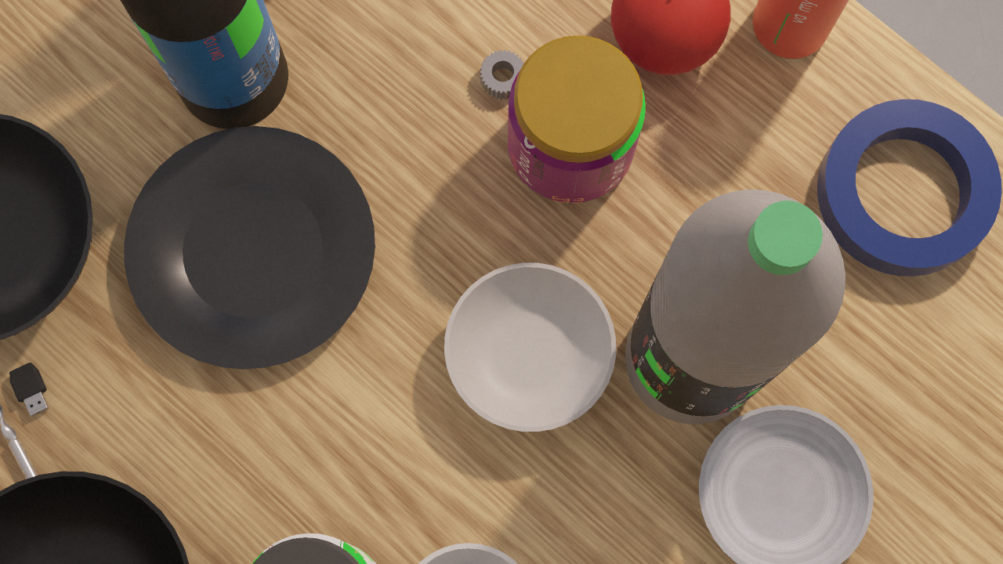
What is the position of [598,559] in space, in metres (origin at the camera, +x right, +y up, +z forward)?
(0.061, -0.176, 0.887)

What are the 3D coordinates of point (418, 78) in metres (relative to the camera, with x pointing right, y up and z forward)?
(-0.057, 0.139, 0.960)

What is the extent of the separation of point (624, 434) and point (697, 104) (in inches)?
9.13

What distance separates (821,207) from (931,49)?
836mm

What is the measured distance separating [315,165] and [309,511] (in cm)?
22.7

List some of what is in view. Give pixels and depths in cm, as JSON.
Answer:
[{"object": "bottle", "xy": [733, 305], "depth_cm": 65.5}, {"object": "plug", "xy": [29, 388], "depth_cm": 90.3}]

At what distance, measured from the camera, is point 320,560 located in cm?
77.6

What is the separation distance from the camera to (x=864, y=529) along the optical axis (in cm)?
87.0

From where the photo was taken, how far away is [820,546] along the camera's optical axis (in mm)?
881

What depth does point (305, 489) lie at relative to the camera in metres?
0.897

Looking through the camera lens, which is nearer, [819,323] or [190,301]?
[819,323]

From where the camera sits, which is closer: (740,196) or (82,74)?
(740,196)

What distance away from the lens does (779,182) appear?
944 millimetres

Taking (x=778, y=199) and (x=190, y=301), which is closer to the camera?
(x=778, y=199)

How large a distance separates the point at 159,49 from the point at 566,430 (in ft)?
1.137

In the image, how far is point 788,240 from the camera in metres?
0.613

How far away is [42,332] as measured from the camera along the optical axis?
91.9 cm

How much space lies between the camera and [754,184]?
94.4 cm
